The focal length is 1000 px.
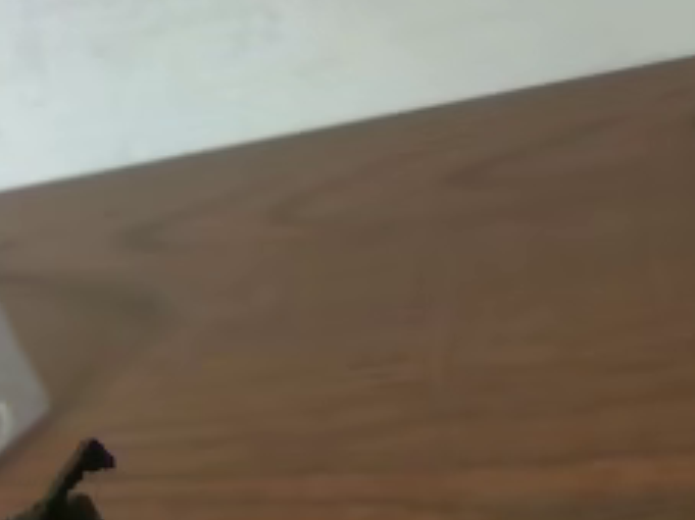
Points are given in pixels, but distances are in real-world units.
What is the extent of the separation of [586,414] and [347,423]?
0.316ft

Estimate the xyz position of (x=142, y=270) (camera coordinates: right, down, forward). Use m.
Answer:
(-0.105, 0.005, 0.574)

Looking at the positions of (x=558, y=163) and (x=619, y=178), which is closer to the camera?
(x=619, y=178)

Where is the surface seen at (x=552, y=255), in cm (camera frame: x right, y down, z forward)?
(9.4, -0.2, 44.8)

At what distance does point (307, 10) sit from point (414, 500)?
0.36 m

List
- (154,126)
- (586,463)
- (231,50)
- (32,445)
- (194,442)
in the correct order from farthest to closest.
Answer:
(154,126) > (231,50) > (32,445) > (194,442) > (586,463)

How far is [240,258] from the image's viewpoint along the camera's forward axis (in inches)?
21.64

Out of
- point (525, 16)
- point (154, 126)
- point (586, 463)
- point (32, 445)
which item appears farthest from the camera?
point (154, 126)

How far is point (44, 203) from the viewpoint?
2.319 ft

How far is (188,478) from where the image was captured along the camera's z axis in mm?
408

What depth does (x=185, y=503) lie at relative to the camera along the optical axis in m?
0.40

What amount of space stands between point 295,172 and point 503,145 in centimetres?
13.3

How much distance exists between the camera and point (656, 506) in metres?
0.31

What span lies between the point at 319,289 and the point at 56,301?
16.1 centimetres

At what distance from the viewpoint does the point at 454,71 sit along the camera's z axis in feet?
2.02

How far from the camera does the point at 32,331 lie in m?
0.56

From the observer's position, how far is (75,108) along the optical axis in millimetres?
697

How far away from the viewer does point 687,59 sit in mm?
573

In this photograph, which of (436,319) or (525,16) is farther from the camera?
(525,16)

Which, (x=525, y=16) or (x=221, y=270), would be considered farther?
(x=525, y=16)

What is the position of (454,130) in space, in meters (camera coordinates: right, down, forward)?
(0.065, -0.078, 0.596)

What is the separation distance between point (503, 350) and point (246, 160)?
302 mm

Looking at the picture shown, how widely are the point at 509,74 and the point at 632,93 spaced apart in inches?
3.32
